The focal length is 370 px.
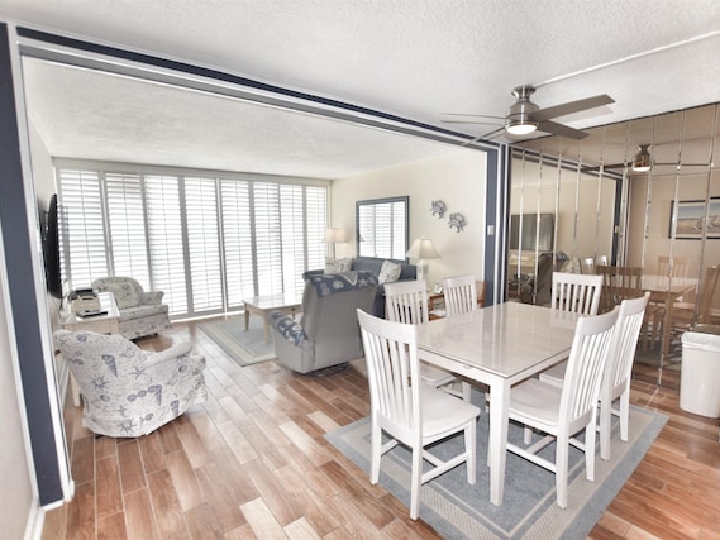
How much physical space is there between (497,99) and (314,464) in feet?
9.88

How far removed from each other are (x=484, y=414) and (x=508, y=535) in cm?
115

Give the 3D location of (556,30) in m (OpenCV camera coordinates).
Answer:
(1.03, -1.26, 1.90)

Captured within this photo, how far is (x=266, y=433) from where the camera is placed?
265cm

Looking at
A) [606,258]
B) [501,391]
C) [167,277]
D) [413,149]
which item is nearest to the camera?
[501,391]

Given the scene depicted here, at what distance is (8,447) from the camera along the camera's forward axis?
1618 millimetres

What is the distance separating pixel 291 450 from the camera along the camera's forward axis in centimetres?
243

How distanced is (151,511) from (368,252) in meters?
5.14

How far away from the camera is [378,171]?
631 centimetres

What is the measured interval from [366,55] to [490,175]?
269cm

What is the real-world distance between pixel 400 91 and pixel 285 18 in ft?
3.93

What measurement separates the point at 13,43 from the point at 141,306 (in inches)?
149

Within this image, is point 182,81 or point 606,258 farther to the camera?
point 606,258

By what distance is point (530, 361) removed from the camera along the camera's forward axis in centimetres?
188

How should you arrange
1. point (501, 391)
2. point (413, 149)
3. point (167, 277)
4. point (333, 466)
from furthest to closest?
1. point (167, 277)
2. point (413, 149)
3. point (333, 466)
4. point (501, 391)

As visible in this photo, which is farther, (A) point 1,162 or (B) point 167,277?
(B) point 167,277

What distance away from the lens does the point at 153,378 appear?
2638 millimetres

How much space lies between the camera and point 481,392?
3.19m

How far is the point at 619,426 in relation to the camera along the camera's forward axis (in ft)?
8.70

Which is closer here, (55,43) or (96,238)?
(55,43)

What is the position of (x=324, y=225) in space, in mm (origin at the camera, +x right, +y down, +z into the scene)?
(-719, -911, 7526)

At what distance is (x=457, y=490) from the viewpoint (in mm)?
2019

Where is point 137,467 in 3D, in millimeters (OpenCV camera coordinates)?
(-1383, 1228, 2312)
